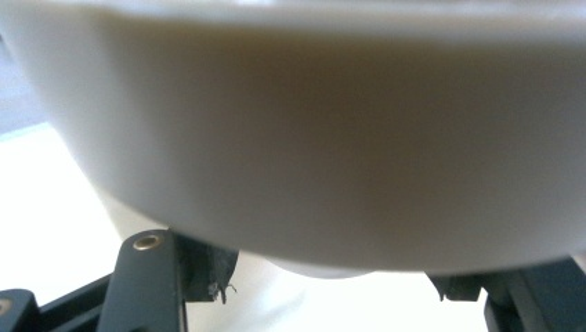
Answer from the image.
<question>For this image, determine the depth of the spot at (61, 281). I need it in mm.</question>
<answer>223 millimeters</answer>
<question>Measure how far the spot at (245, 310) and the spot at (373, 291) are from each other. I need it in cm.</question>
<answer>8.6 centimeters</answer>
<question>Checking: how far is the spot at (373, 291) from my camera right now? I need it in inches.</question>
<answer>7.9 inches</answer>
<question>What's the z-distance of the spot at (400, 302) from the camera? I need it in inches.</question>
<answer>7.7 inches</answer>
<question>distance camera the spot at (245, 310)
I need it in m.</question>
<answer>0.194 meters</answer>
